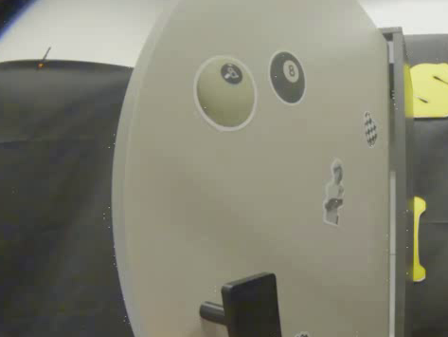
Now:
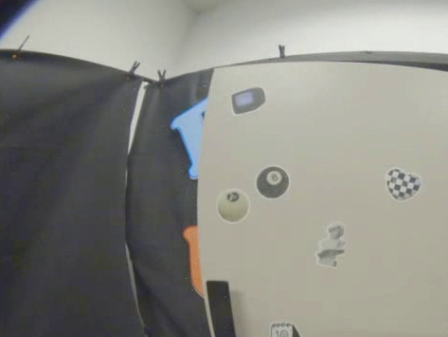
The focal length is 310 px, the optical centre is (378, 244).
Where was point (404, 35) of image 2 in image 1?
[409, 20]
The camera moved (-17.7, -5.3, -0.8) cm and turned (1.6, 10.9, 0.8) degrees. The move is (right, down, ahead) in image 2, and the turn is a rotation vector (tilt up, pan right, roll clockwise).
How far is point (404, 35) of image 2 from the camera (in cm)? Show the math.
In image 1: (409, 20)
Lens distortion: too large to triangulate
Estimated depth ≈ 98.3 cm
